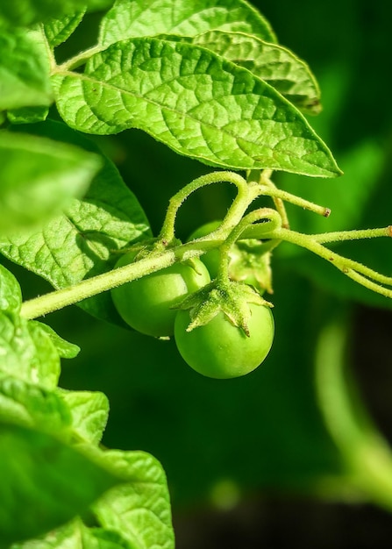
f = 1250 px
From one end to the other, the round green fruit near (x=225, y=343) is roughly nineteen millimetres.
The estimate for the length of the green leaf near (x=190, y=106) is fifty-six millimetres.
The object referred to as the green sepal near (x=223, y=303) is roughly eighteen millimetres long.
